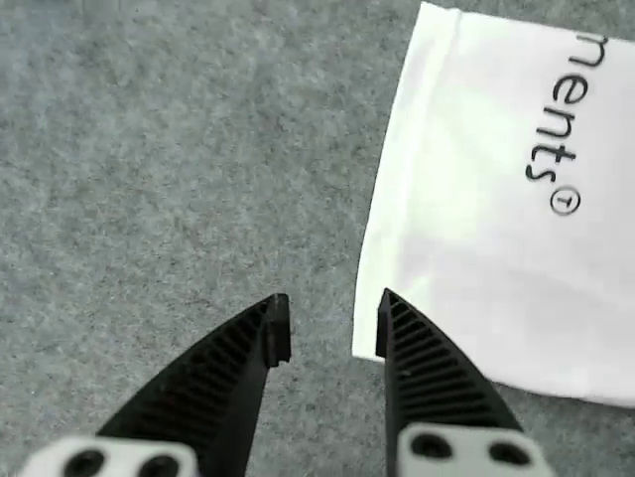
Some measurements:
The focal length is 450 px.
Range to the point at <210, 270>? Answer: 210 millimetres.
Work out how far the point at <331, 325> is from the camera's viewpoint. Answer: 207 millimetres.
What's the camera depth reading for the point at <253, 52>? Answer: 197 millimetres.
The point at <81, 193> and the point at <548, 61>: which one is nearer to the camera? Answer: The point at <548, 61>.
i need the depth for the point at <381, 401> Answer: 209 millimetres.
